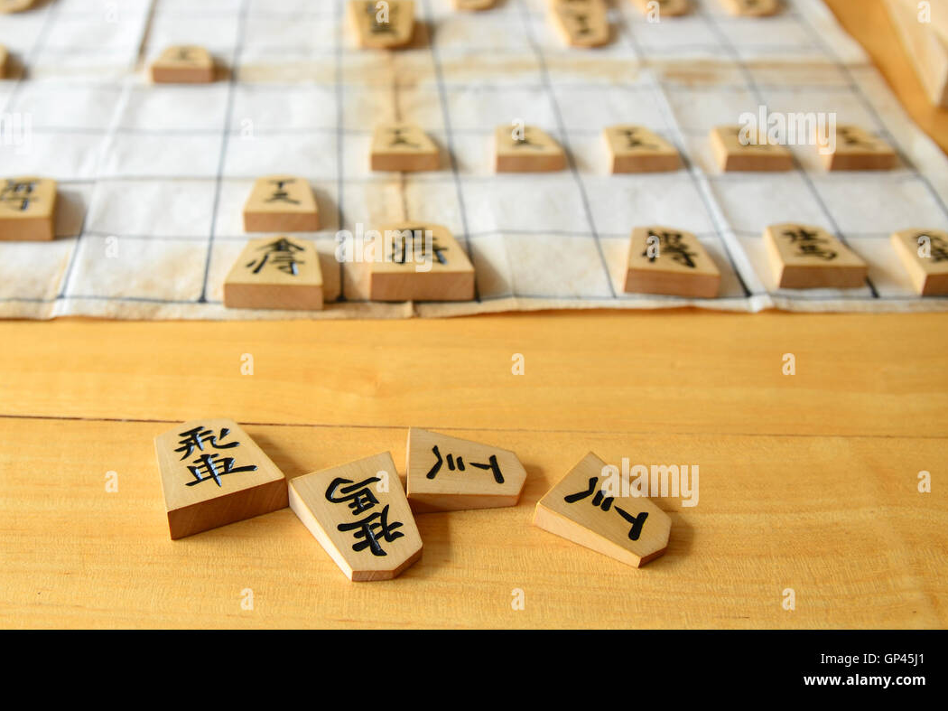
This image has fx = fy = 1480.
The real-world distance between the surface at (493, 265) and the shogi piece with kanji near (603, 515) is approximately 0.086 meters.
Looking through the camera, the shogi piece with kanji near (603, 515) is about 0.282 meters away.
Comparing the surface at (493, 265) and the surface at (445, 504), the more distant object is the surface at (493, 265).
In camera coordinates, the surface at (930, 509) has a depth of 0.290 meters.
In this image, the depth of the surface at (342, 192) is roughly 0.374 meters.
